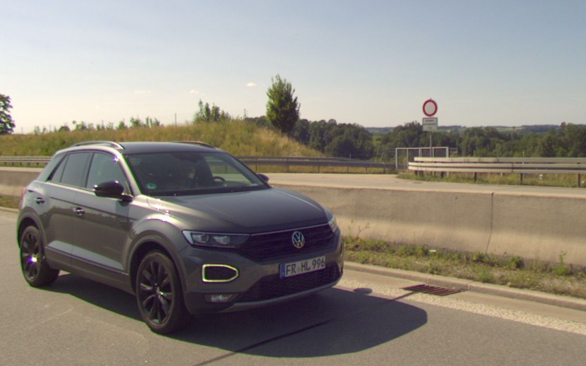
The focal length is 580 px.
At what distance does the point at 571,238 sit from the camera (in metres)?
6.32

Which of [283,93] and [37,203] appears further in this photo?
[283,93]

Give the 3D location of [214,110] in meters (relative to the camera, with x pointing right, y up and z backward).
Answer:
(-7.00, 6.46, -53.76)

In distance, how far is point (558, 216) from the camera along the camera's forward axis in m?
6.47

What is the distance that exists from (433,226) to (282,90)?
127ft

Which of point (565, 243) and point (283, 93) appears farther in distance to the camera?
point (283, 93)

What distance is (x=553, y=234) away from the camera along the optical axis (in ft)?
21.3

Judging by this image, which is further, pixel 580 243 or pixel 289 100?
pixel 289 100

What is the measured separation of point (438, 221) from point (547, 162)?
42.1ft

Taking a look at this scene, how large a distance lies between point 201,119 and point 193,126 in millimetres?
907

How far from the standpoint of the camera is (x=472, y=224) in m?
7.23

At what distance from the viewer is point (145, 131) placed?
54340 millimetres

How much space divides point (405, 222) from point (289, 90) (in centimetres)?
3825

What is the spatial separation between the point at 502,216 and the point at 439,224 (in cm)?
92

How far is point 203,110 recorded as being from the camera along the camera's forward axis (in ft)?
178

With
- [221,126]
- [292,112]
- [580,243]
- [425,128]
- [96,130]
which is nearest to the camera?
[580,243]

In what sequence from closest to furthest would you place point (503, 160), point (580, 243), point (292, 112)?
point (580, 243)
point (503, 160)
point (292, 112)

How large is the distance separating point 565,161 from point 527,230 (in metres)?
12.9

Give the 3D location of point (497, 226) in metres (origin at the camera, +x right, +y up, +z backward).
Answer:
(2.51, -0.52, -6.95)

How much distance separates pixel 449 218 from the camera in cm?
751

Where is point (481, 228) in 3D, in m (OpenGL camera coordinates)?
(2.38, -0.55, -7.14)

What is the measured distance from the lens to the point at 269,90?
45.9 meters

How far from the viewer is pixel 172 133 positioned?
4950cm
